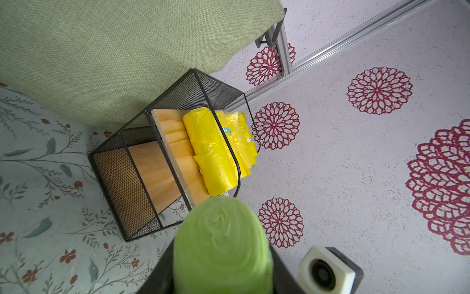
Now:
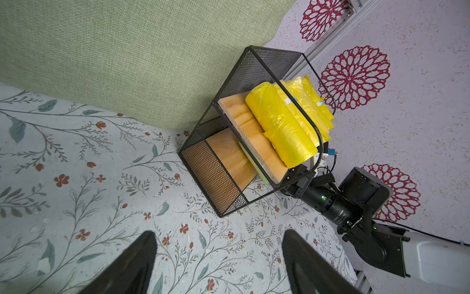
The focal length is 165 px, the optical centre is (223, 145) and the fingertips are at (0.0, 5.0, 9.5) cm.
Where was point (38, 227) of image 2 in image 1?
out of view
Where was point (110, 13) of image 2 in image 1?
out of view
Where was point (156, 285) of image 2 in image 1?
out of view
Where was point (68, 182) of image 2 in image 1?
out of view
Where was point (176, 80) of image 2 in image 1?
[104, 70]
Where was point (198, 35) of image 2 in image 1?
[142, 34]
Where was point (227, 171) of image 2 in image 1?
[145, 189]
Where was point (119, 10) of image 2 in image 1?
out of view
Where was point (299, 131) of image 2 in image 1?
[225, 163]
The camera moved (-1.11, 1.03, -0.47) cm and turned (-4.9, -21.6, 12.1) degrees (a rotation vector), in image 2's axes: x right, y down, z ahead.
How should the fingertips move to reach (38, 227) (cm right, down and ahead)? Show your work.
Same point in image 1: out of view, so can't triangulate
Depth by eye: about 19.9 cm
Right of the camera: about -22.4 cm
Down from the camera: about 9.3 cm
From the fingertips = (right, down, depth) - fingertips = (-22.4, 9.3, 19.9) - (0.0, 5.0, 9.5) = (-22.4, 4.3, 10.4) cm
Is that point where the fingertips would close? no
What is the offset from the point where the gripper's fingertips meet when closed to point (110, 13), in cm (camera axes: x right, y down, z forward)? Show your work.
Same point in image 1: out of view, so can't triangulate
Depth by eye: about 17.7 cm
Right of the camera: about -12.1 cm
Down from the camera: about -13.4 cm
From the fingertips = (right, down, depth) - fingertips = (-12.1, -13.4, 17.7) - (0.0, 5.0, 9.5) = (-12.1, -18.4, 8.2) cm
Is that point where the fingertips would close? no
